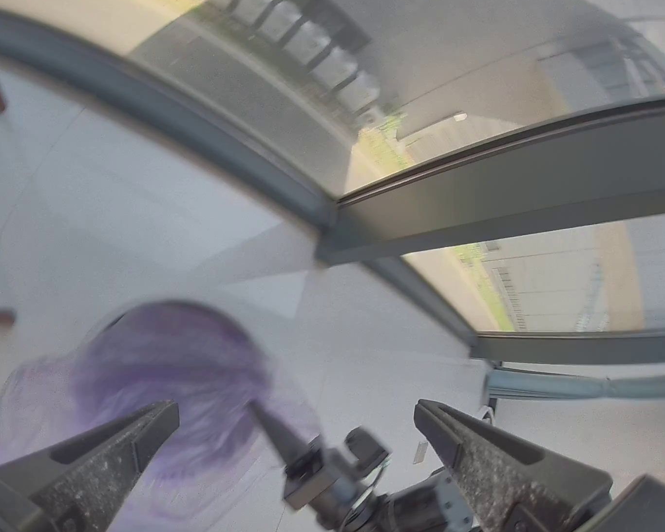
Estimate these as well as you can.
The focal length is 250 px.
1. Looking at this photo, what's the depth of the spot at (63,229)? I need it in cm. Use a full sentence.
The distance between the camera and the spot at (63,229) comes out to 28.3 centimeters.
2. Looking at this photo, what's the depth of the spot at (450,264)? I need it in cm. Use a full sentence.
The distance between the camera and the spot at (450,264) comes out to 87.2 centimeters.
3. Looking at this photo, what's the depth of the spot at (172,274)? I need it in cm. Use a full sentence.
The distance between the camera and the spot at (172,274) comes out to 41.9 centimeters.
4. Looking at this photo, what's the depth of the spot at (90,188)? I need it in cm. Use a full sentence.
The distance between the camera and the spot at (90,188) comes out to 32.1 centimeters.
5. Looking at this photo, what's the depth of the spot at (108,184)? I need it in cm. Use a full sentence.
The distance between the camera and the spot at (108,184) comes out to 34.5 centimeters.
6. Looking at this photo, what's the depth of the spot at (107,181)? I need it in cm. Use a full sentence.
The distance between the camera and the spot at (107,181) comes out to 34.4 centimeters.
